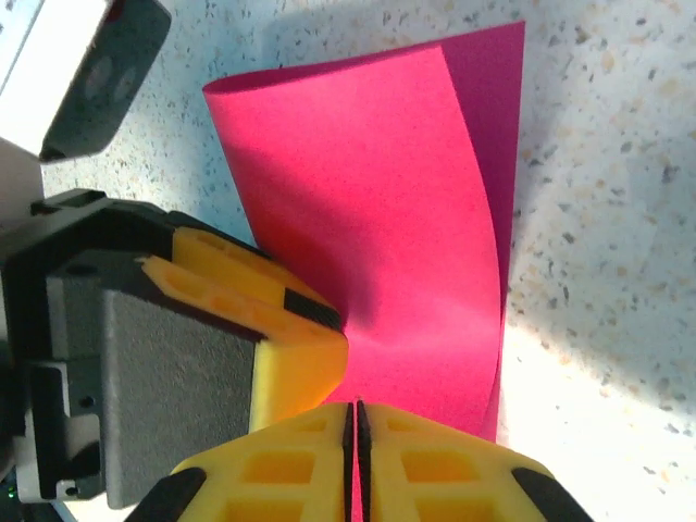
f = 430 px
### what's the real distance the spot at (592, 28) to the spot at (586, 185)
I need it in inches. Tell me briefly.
Just about 1.3 inches.

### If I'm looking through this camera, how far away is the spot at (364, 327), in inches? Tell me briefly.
Estimated at 5.6 inches.

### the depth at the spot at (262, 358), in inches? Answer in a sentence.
The depth is 3.9 inches.

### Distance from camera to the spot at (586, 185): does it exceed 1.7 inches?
Yes

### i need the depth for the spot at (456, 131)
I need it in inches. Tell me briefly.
Around 4.1 inches.

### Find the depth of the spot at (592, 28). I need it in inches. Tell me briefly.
Roughly 3.6 inches.

